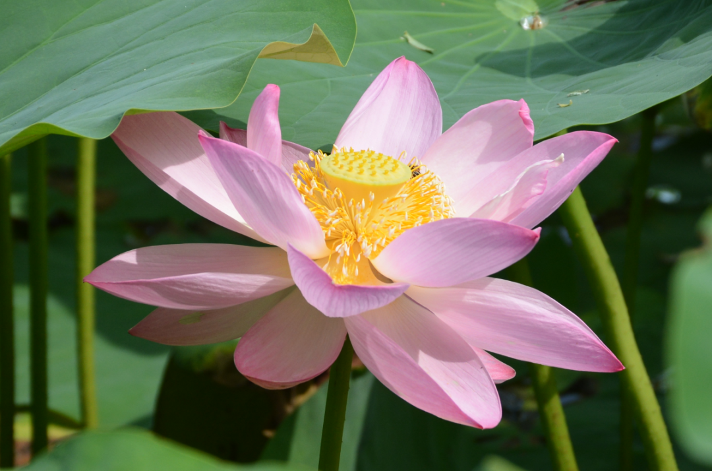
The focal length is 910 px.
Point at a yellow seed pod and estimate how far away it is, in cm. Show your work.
Pixel: (364, 174)
Edges: (320, 169), (409, 179)
Apparent span = sqrt((409 - 320)^2 + (179 - 169)^2) = 90 px
Actual span ≈ 3.4 cm
Depth = focal length * actual span / apparent span = 910 * 3.4 / 90 = 34.4 cm
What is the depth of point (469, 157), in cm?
36.8
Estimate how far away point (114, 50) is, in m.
0.373
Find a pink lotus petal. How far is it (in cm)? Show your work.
Pixel: (518, 325)
Edges: (411, 286), (621, 365)
Apparent span = sqrt((621 - 411)^2 + (365 - 286)^2) = 224 px
Actual span ≈ 7.6 cm
Depth = focal length * actual span / apparent span = 910 * 7.6 / 224 = 30.9 cm
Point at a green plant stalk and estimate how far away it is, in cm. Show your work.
Pixel: (37, 290)
Edges: (37, 140), (37, 452)
Apparent span = 452 - 140 = 312 px
Actual span ≈ 16.6 cm
Depth = focal length * actual span / apparent span = 910 * 16.6 / 312 = 48.4 cm
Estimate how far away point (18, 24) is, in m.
0.385
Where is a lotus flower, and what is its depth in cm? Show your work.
Pixel: (363, 246)
Edges: (98, 267), (615, 357)
Apparent span = sqrt((615 - 98)^2 + (357 - 267)^2) = 525 px
Actual span ≈ 18.7 cm
Depth = focal length * actual span / apparent span = 910 * 18.7 / 525 = 32.4 cm
